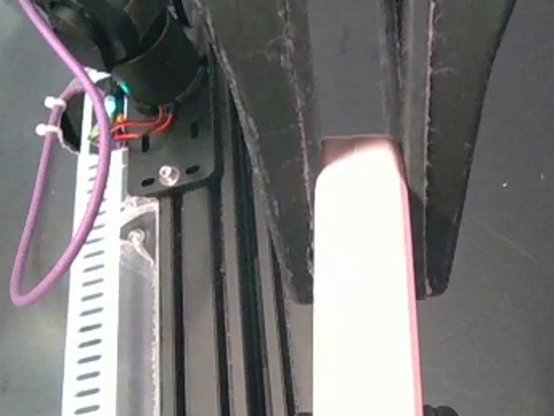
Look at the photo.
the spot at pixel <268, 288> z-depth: 407 mm.
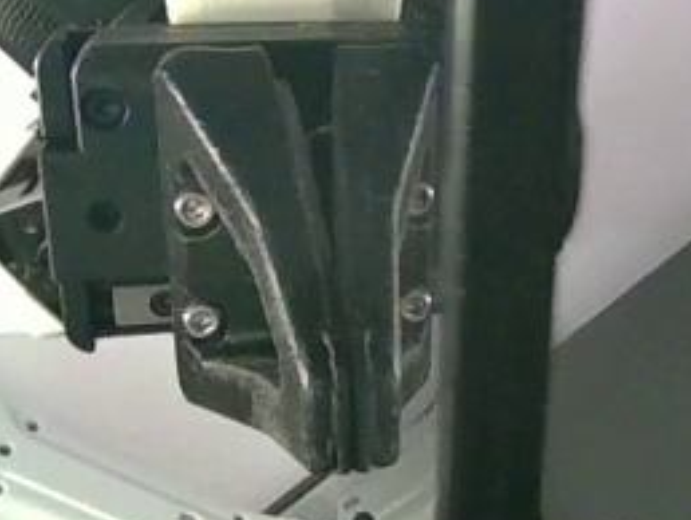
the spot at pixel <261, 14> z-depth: 200 mm.
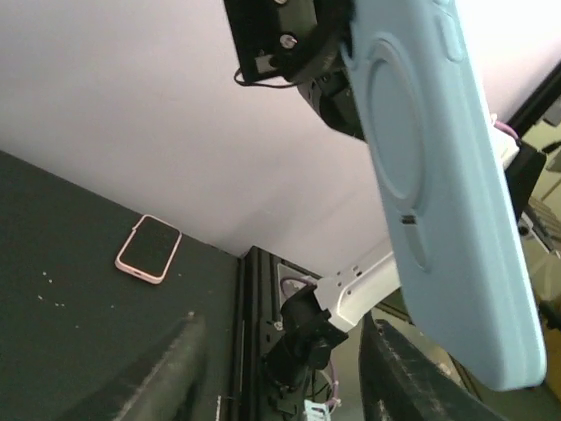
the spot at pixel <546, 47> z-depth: 676 mm.
